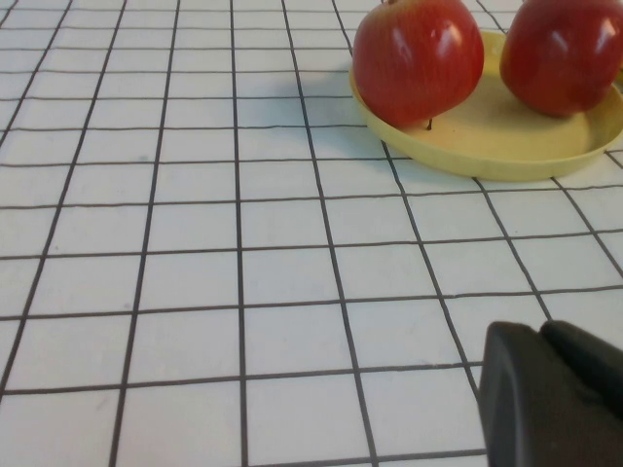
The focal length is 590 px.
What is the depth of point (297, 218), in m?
0.322
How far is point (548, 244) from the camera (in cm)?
31.3
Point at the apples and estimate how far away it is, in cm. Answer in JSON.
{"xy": [419, 53], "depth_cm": 33.8}
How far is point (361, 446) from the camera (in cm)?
22.5
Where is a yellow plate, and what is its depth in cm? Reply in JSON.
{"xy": [487, 146], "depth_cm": 37.7}
